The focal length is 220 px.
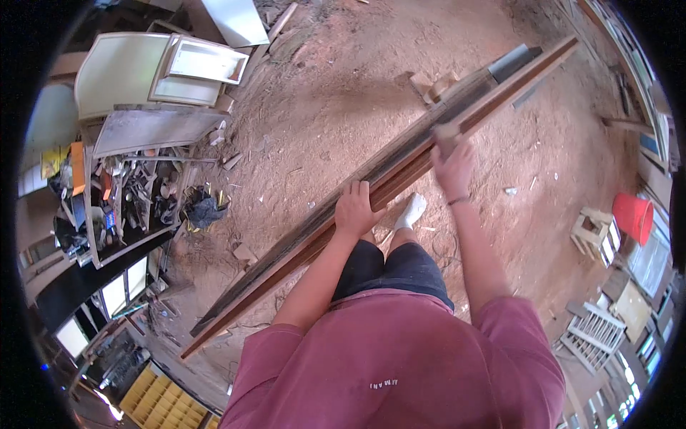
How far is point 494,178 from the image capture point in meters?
1.22

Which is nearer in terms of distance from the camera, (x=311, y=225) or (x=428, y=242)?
(x=311, y=225)

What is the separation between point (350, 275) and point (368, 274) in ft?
0.17

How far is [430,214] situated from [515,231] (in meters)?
0.72

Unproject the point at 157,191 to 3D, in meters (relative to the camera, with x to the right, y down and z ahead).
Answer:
(-1.491, -0.226, 1.181)

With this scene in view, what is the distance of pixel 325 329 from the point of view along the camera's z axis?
34.1 centimetres

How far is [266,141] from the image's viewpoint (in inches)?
50.00

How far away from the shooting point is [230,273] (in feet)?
5.18

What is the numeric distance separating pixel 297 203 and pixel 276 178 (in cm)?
21.9

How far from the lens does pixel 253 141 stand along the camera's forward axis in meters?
1.26

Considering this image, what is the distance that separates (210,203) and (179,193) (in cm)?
30.3

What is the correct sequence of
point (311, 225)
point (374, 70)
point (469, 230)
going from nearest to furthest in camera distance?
point (469, 230) → point (311, 225) → point (374, 70)

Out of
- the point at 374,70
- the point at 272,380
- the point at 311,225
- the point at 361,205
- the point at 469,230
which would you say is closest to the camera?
the point at 272,380

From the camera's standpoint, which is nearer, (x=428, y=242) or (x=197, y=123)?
(x=197, y=123)

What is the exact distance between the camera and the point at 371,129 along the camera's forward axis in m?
1.20

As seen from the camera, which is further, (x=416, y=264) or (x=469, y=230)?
(x=416, y=264)

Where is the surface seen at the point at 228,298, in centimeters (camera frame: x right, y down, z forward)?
(-51.0, 31.9, 76.4)

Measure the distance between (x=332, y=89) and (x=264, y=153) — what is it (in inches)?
23.36

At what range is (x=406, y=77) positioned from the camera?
106.8 cm

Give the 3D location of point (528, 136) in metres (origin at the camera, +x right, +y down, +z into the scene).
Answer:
(1.238, -0.595, 1.078)

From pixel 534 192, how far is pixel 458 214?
4.324 feet

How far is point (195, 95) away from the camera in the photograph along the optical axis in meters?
1.02

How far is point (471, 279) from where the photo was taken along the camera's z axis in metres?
0.41
